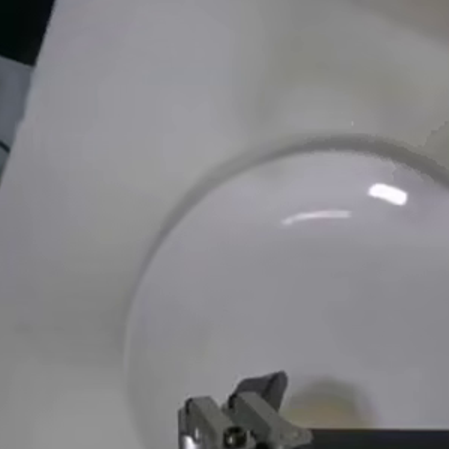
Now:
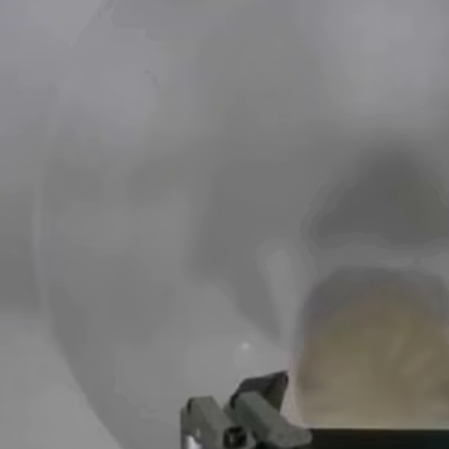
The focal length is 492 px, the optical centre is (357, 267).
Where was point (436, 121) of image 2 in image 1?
[388, 295]
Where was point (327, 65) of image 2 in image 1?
[329, 247]
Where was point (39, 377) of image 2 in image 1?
[99, 402]
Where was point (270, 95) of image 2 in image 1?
[290, 258]
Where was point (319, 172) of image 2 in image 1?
[309, 311]
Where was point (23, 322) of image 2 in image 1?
[98, 365]
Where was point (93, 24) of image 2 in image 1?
[193, 192]
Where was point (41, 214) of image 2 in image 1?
[133, 303]
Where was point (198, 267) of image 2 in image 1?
[219, 353]
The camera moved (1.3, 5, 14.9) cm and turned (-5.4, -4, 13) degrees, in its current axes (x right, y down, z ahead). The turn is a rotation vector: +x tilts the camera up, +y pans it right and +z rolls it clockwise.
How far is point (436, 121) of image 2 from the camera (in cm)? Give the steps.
Same point in image 1: (388, 295)
Lens distortion: small
Corrected for the turn = (388, 295) rotated by (5.4, 4, -13) degrees = (423, 237)
Disparity in y = 237 - 121 = 116 px
Pixels from centre = 237 - 267 = -30 px
Depth = (focal length * move down - pixels from centre * move ahead) / disparity = (492 * 5 - (-30) * 14.9) / 116 = (2460 - (-447)) / 116 = 2907 / 116 = 25.1 cm
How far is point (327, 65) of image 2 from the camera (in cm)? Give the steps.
Same point in image 1: (329, 247)
Lens distortion: small
Corrected for the turn = (329, 247) rotated by (5.4, 4, -13) degrees = (354, 204)
Disparity in y = 204 - 65 = 139 px
Pixels from centre = 204 - 267 = -63 px
Depth = (focal length * move down - pixels from centre * move ahead) / disparity = (492 * 5 - (-63) * 14.9) / 139 = (2460 - (-938.7)) / 139 = 3398.7 / 139 = 24.5 cm
